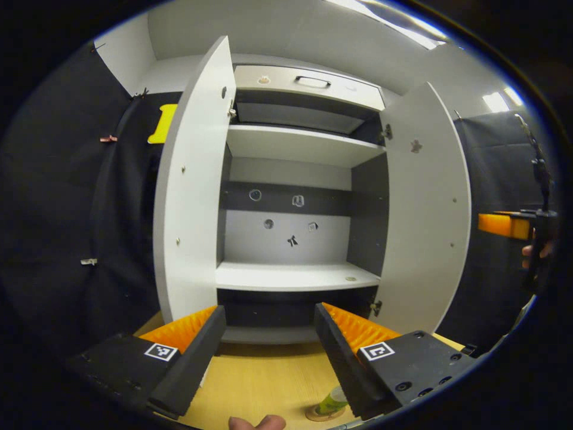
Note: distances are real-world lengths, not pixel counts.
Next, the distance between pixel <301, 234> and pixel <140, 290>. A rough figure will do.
0.90 m
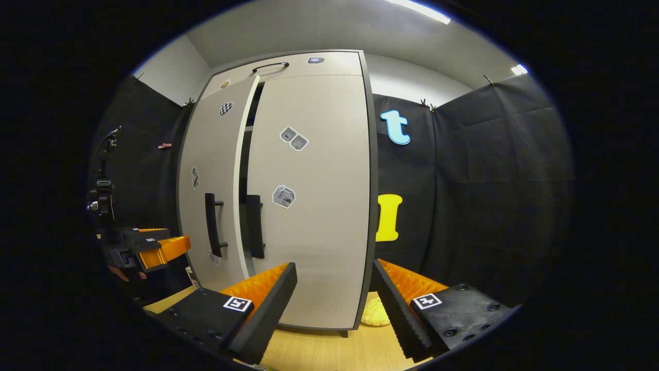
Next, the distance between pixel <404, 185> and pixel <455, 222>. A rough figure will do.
0.42 m
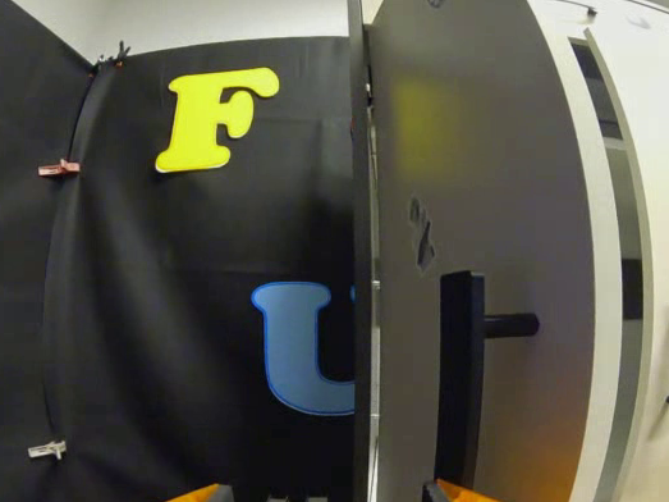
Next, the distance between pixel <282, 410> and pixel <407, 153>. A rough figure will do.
0.71 m
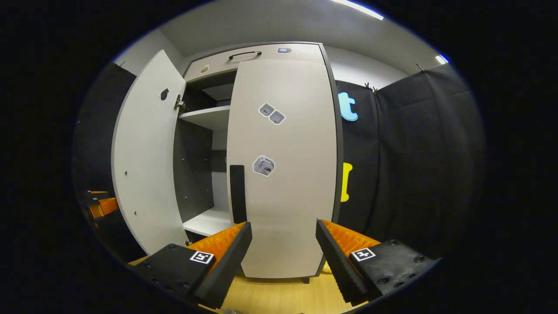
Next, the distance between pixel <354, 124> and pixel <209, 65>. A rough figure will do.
0.98 m
